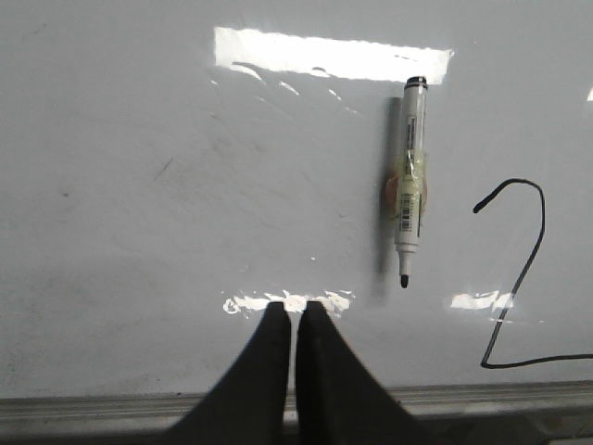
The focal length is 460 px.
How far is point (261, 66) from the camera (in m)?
0.284
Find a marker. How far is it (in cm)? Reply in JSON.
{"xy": [410, 164], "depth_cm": 28.9}
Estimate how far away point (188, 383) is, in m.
0.256
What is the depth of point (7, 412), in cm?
22.8
